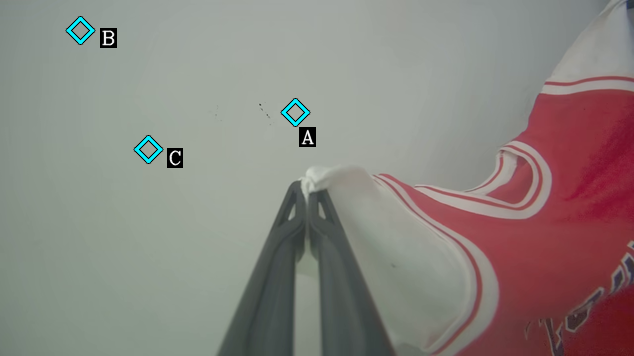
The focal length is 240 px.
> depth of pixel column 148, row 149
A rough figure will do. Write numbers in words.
Forty-six centimetres.
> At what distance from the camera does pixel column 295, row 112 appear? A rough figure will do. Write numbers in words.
Fifty-two centimetres.
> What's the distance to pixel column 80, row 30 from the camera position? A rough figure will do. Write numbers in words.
Forty-three centimetres.
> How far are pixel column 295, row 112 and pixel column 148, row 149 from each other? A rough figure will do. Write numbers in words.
Thirty centimetres.
